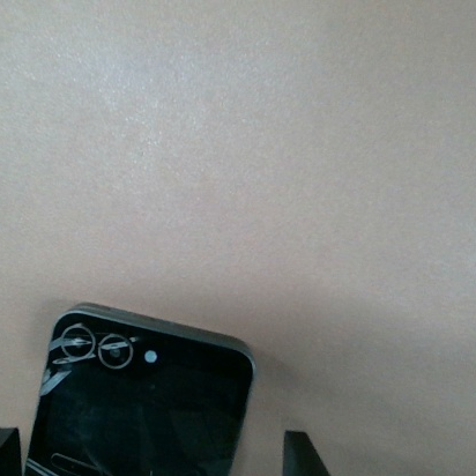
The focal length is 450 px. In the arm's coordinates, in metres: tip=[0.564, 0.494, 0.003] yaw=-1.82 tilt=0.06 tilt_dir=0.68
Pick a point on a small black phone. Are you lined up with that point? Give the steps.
Small black phone: pixel (135, 432)
Spot straight below the gripper: (156, 441)
Error right in the image ≈ -0.006 m
Error up in the image ≈ 0.007 m
Image right, in the arm's axes = (cos(yaw), sin(yaw)) = (cos(-1.82), sin(-1.82)) = (-0.247, -0.969)
Image up, in the arm's axes = (-sin(yaw), cos(yaw)) = (0.969, -0.247)
Move = error right × image right + error up × image up = -0.006 × (-0.247, -0.969) + 0.007 × (0.969, -0.247) = (0.008, 0.004) m
Target = tip + move = (0.564, 0.494) + (0.008, 0.004) = (0.572, 0.498) m
Length of the move = √(0.008² + 0.004²) = 0.009 m
Lined up (within 0.02 m)? 0.009 < 0.02, so yes
